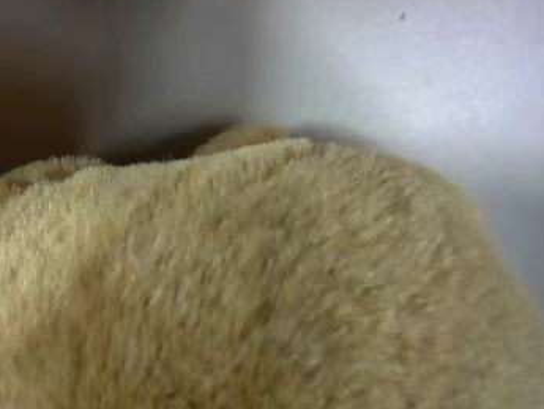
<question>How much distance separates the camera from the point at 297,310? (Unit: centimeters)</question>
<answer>Roughly 6.9 cm.</answer>
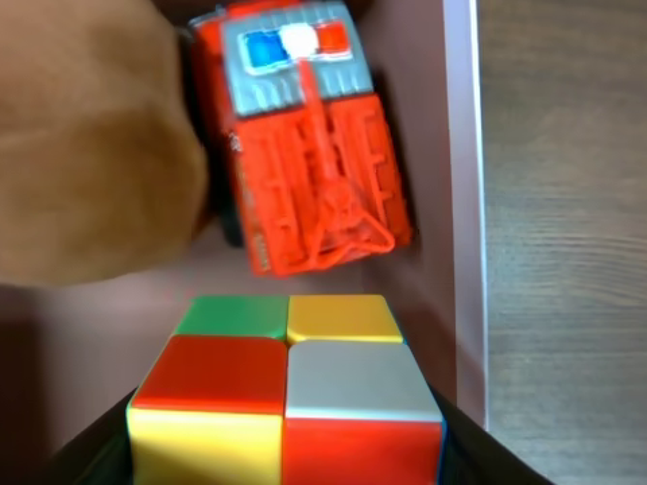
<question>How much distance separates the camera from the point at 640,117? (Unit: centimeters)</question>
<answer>Roughly 23.5 cm.</answer>
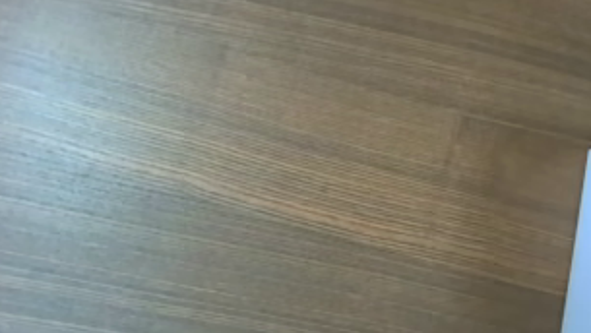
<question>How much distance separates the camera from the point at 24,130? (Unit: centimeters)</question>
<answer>Roughly 42.1 cm.</answer>
